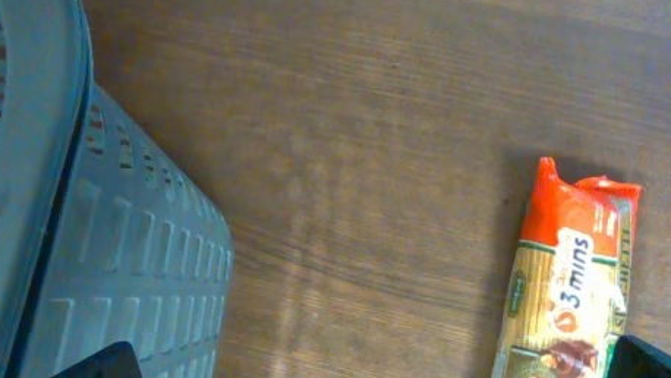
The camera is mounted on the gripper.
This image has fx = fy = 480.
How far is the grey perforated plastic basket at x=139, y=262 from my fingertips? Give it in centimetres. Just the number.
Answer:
14.5
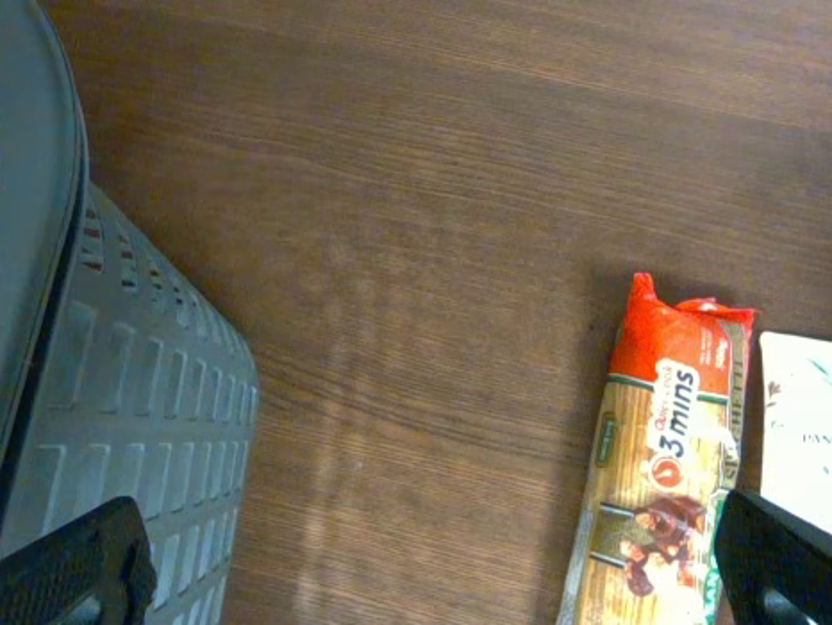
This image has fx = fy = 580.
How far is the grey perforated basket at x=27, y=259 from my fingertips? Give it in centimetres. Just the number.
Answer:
7.7
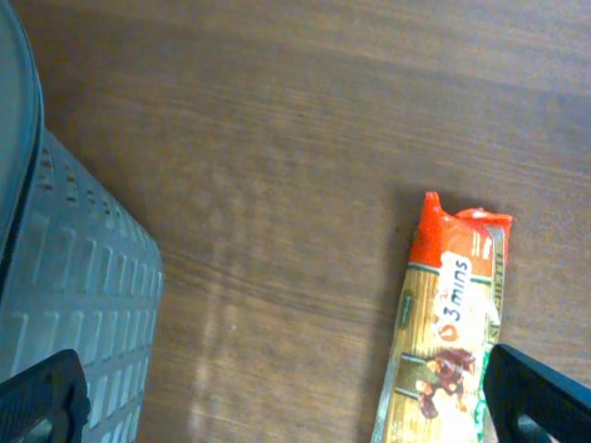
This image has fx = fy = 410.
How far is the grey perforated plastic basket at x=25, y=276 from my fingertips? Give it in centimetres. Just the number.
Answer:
11.0
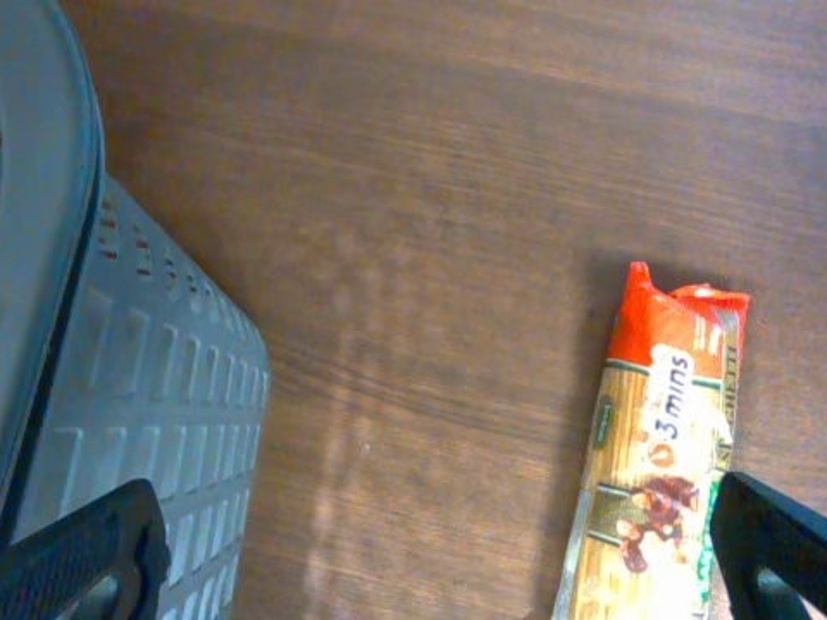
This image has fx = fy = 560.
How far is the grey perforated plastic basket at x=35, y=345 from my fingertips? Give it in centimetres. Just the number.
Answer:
9.1
